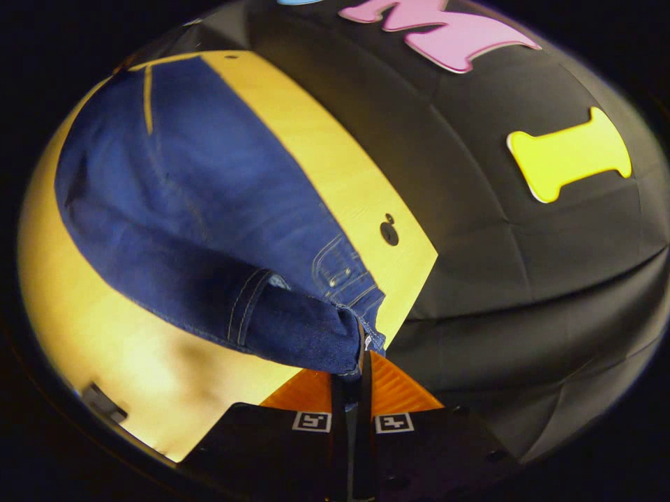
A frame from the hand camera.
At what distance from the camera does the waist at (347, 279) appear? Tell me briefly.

Estimated at 33.5 centimeters.

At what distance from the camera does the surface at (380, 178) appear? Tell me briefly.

Estimated at 51.2 centimeters.

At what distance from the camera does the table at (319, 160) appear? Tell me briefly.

Estimated at 40.3 centimeters.

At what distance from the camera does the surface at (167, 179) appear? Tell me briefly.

Estimated at 20.1 centimeters.

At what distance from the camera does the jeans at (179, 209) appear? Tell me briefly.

Estimated at 20.4 centimeters.

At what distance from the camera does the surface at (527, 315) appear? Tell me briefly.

Estimated at 42.2 centimeters.

